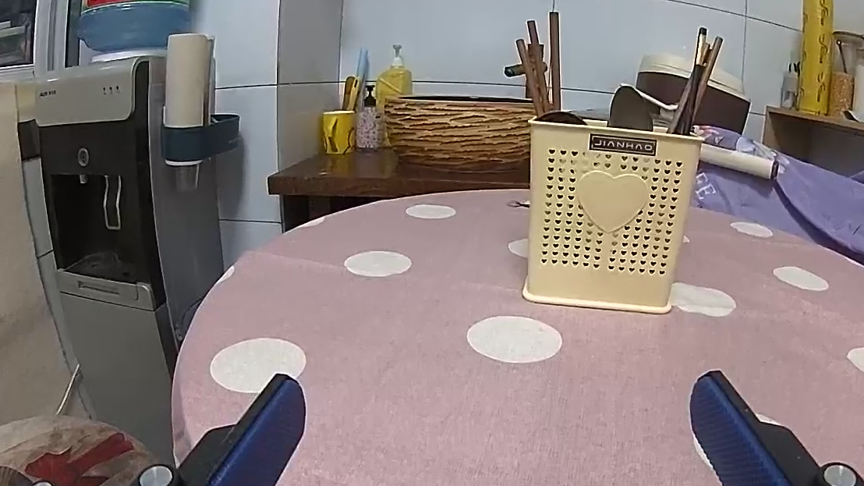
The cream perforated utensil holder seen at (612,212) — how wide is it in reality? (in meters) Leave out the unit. 0.128
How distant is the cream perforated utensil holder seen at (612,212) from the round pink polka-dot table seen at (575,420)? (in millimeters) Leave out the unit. 177
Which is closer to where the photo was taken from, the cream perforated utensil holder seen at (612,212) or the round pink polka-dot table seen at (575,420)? round pink polka-dot table
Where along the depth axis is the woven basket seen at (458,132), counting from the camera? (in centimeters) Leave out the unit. 89.3
